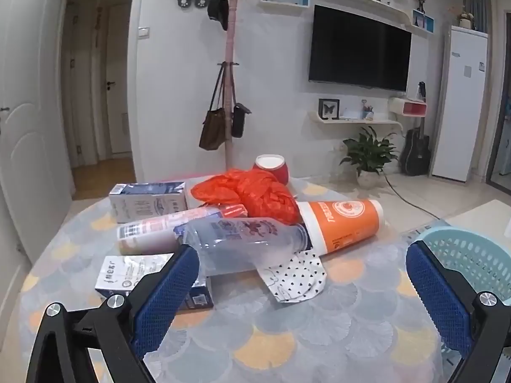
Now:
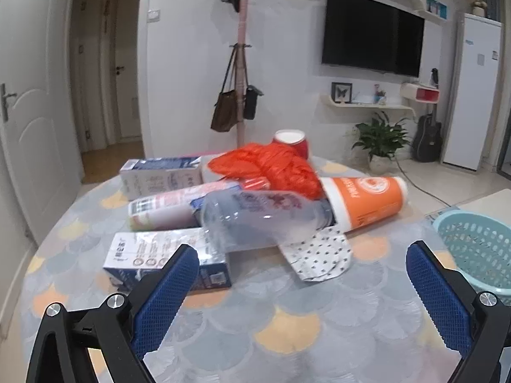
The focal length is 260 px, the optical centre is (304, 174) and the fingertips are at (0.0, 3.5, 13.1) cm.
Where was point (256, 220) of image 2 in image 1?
[234, 246]
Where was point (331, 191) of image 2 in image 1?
[307, 216]
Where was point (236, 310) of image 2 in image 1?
[216, 329]
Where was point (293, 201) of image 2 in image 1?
[269, 228]
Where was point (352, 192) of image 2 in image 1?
[328, 217]
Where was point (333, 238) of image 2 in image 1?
[309, 261]
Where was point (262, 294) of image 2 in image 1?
[241, 314]
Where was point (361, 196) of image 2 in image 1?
[336, 220]
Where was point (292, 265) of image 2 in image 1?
[269, 288]
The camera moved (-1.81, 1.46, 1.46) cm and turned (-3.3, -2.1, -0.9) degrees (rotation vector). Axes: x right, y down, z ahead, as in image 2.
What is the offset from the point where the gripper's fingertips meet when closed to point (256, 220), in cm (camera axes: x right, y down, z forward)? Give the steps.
Same point in image 1: (234, 246)
Lens distortion: too large to triangulate
Estimated depth ≈ 23.8 cm
Right of the camera = (x - centre x) · depth / focal length = (256 - 304) · 23.8 / 260 = -4.4 cm
Down from the camera = (y - centre y) · depth / focal length = (220 - 174) · 23.8 / 260 = 4.2 cm
Offset = (right, down, depth) - fingertips = (-4.4, 4.2, 23.8) - (0.0, 3.5, 13.1) = (-4.4, 0.7, 10.7) cm
If I closed now, would that point be between the fingertips? no
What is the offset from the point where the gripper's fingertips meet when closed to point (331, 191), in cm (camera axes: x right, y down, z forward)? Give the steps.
Same point in image 1: (307, 216)
Lens distortion: small
With the camera's turn undone = (307, 216) rotated by (3.3, 2.1, 0.9) degrees = (316, 201)
Parallax in x = 316 - 331 = -15 px
Pixels from centre = 316 - 304 = 12 px
Depth = (focal length · move right - pixels from centre · move ahead) / parallax = (260 · (-1.81) - 12 · 1.46) / (-15) = (-470.6 - 17.52) / (-15) = -488.12 / (-15) = 32.5 cm
Right of the camera = (x - centre x) · depth / focal length = (331 - 304) · 32.5 / 260 = 3.4 cm
Down from the camera = (y - centre y) · depth / focal length = (191 - 174) · 32.5 / 260 = 2.1 cm
Offset = (right, down, depth) - fingertips = (3.4, 2.1, 32.5) - (0.0, 3.5, 13.1) = (3.4, -1.4, 19.4) cm
If I closed now, would that point be between the fingertips? no
